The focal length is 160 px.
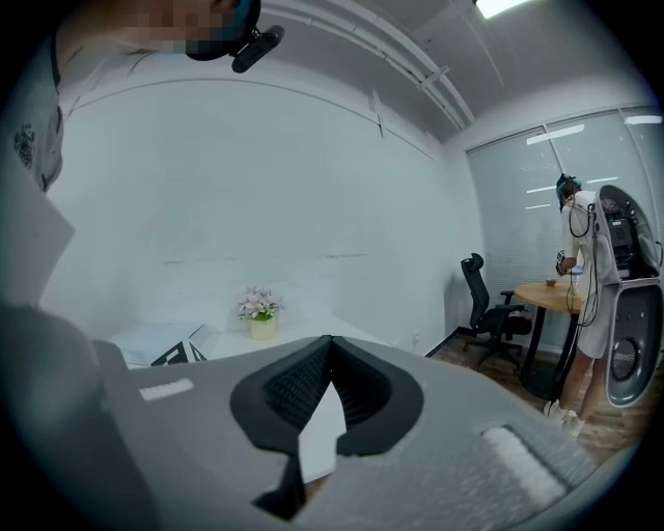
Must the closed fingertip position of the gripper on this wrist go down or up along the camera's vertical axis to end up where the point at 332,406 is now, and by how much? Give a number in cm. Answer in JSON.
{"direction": "down", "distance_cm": 24.8}

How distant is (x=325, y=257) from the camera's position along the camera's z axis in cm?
76.2

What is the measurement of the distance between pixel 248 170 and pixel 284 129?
320 mm

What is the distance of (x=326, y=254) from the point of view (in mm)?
766

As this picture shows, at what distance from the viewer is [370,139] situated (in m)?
0.929

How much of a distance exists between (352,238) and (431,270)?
837mm

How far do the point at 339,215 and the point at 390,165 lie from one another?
2.078 feet

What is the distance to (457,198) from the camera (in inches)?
59.72

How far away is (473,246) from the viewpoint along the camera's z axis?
141.8 cm

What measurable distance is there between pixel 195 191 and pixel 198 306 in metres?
0.469

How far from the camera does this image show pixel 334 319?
27.79 inches

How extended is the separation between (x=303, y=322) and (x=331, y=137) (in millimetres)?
1024

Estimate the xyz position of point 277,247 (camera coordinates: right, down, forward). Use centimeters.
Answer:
(-23.9, -6.2, 65.9)

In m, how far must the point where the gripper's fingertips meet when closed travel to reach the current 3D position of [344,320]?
0.749

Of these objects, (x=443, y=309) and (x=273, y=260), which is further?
(x=443, y=309)

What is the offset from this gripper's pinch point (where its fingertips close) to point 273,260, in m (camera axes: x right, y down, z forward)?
(-0.248, -0.057, 0.544)

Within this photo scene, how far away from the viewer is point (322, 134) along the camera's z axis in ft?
2.484

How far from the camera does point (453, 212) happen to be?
1.491 m

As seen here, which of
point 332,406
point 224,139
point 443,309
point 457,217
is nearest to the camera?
point 332,406

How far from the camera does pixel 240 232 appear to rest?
1.925 ft

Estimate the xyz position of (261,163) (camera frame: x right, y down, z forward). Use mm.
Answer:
(-325, -453, 618)

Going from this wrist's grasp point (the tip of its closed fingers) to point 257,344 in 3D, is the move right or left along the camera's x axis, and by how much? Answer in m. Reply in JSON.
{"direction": "left", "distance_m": 0.257}

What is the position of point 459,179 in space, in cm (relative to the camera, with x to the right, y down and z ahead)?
(151.8, -98.3, 145.8)

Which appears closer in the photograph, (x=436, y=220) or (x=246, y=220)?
(x=246, y=220)

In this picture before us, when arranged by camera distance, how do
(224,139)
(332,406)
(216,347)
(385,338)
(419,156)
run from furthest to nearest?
1. (419,156)
2. (385,338)
3. (224,139)
4. (216,347)
5. (332,406)

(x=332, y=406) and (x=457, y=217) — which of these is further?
(x=457, y=217)

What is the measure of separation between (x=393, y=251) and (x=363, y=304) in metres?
0.400
